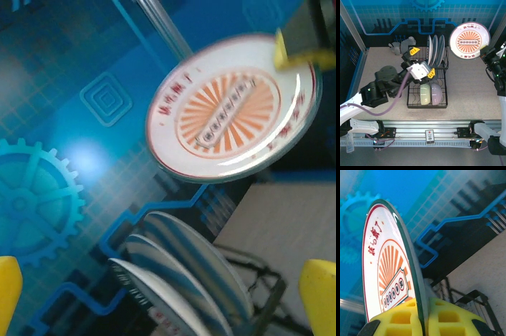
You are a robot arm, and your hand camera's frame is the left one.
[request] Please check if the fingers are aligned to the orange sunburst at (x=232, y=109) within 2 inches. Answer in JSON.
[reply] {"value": false}
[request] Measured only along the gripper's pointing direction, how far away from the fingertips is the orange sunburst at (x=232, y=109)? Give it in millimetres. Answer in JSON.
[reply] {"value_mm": 251}
